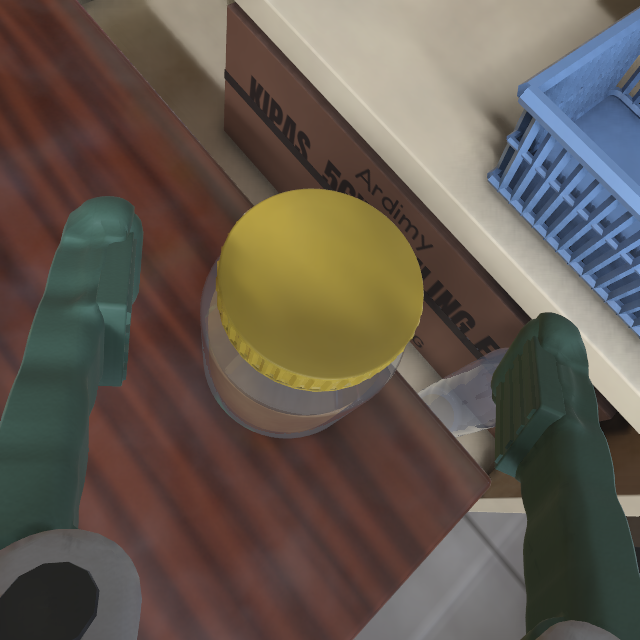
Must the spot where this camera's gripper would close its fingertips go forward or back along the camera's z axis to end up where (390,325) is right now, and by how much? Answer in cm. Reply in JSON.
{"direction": "forward", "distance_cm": 4.3}

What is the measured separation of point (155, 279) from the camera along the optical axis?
0.282 metres

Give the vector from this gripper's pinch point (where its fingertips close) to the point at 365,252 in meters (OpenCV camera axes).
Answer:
(0.014, -0.020, 0.051)

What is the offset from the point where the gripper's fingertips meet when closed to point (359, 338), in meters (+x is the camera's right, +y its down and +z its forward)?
(0.010, 0.012, 0.038)

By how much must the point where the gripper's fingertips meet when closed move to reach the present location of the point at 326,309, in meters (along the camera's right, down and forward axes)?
(-0.001, 0.001, 0.040)

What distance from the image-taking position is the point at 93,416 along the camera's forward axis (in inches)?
9.87

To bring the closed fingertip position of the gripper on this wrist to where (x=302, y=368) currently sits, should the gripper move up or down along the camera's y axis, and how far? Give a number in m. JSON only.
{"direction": "down", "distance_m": 0.021}

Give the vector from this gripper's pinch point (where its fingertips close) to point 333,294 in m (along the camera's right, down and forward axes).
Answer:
(0.001, -0.004, 0.042)

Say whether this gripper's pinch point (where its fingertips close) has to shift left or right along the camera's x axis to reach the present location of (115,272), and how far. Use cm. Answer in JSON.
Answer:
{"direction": "left", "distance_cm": 4.5}

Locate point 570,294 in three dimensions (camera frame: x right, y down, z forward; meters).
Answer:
(0.173, -0.018, 0.342)

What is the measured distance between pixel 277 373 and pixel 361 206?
0.073 metres

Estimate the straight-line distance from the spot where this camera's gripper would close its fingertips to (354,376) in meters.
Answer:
0.042

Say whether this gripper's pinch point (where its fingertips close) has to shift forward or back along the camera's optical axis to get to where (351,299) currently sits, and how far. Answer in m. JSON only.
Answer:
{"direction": "forward", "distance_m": 0.043}

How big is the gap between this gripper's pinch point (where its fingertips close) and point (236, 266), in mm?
52

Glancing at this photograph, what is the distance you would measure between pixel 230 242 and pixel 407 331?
0.233 feet

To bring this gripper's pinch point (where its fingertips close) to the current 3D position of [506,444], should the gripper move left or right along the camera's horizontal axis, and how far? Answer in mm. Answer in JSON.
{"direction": "right", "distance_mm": 39}

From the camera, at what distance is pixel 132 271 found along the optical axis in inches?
4.17

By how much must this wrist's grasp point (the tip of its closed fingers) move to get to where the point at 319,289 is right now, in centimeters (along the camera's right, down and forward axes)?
(-0.4, -0.6, 4.2)

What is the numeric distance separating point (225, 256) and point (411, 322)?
71 millimetres

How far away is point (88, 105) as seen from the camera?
1.024 feet
